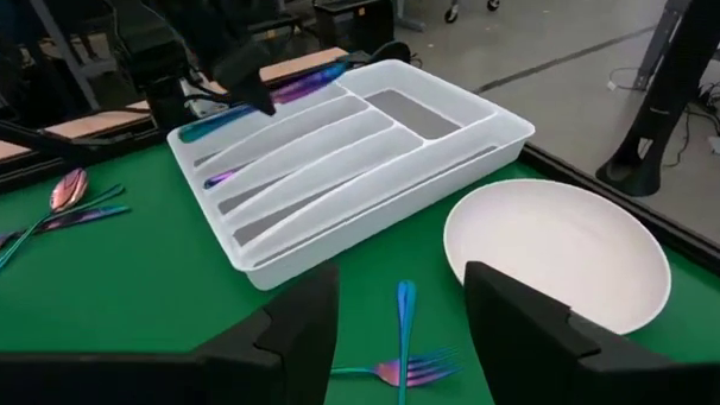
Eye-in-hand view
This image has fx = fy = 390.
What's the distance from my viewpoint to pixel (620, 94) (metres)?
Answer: 2.30 m
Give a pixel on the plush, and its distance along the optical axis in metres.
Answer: Not in the image
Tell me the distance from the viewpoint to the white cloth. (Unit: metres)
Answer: Not in the image
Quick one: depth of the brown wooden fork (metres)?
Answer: Not visible
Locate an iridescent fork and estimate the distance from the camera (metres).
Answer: (403, 347), 0.31 m
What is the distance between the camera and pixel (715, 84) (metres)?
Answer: 2.17 m
